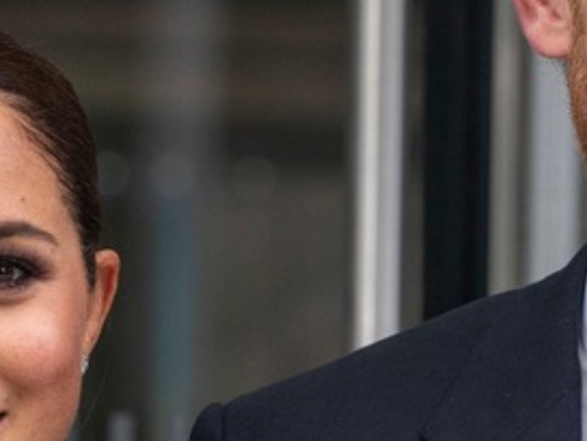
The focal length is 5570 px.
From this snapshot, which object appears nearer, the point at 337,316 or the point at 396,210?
the point at 396,210

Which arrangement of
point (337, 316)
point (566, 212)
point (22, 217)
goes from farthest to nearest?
point (337, 316), point (566, 212), point (22, 217)

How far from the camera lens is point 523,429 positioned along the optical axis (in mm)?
4739

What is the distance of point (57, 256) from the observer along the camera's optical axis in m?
4.43

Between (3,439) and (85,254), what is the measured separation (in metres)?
0.24

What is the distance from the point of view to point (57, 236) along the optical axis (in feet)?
14.5

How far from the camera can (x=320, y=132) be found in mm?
11600

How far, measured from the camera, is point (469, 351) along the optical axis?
198 inches

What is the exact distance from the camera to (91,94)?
11.7 m

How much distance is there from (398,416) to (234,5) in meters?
6.88

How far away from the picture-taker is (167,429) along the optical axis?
1154 centimetres

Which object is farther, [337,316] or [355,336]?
[337,316]

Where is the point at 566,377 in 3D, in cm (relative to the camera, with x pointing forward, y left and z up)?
(480, -24, -13)

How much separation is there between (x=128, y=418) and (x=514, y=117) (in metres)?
4.96

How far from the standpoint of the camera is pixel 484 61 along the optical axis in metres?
6.66

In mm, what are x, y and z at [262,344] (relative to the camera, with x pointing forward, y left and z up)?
(11717, 66, -261)

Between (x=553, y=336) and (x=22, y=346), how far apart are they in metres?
0.69

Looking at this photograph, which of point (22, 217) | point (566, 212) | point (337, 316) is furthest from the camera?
point (337, 316)

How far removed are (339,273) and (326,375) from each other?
665 centimetres

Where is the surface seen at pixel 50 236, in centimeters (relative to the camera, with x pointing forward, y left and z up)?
(441, 19, -1)

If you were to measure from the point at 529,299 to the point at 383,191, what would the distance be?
5.53 feet

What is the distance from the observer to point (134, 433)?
37.7 feet

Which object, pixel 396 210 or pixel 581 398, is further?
pixel 396 210
